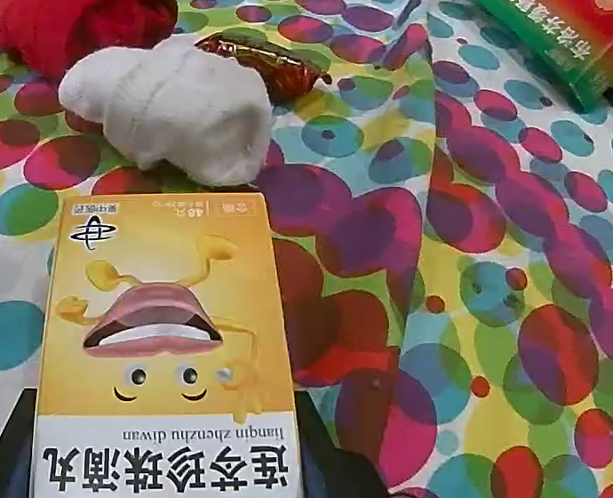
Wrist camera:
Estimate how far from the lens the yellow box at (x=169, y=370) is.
9.9 centimetres
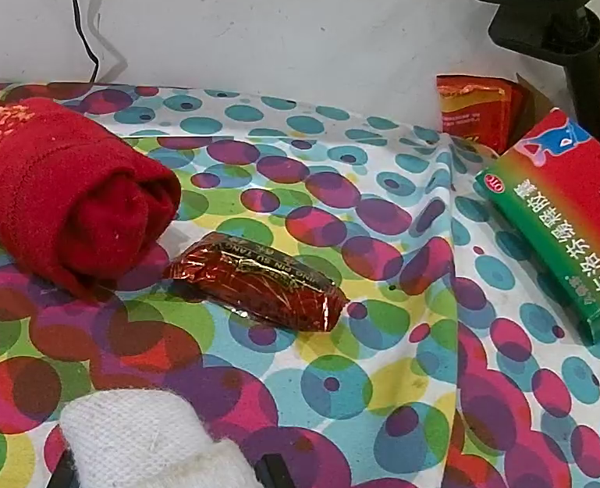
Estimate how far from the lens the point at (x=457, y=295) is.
19.3 centimetres
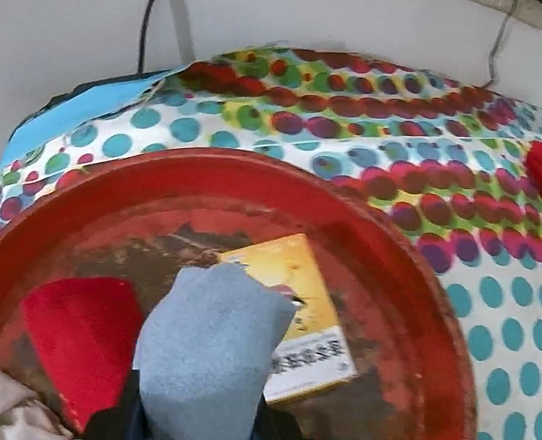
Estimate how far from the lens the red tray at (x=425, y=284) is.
18.2 centimetres
